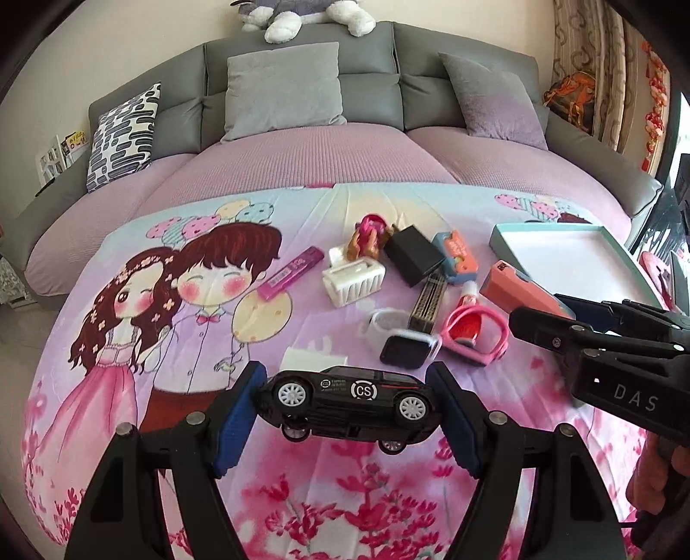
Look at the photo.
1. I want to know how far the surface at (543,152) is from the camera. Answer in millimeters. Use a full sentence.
The estimated depth of the surface at (543,152) from the camera is 681 millimeters.
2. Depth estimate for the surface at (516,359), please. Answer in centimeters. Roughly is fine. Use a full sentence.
The depth of the surface at (516,359) is 20 centimeters.
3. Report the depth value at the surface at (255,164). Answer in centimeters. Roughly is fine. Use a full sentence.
The z-distance from the camera to the surface at (255,164) is 52 centimeters.
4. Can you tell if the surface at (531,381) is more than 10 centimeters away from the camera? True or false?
true
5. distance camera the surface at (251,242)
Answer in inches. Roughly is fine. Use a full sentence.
The surface at (251,242) lies at roughly 12 inches from the camera.
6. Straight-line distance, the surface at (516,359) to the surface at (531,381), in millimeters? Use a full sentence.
The actual distance between the surface at (516,359) and the surface at (531,381) is close to 26 millimeters.
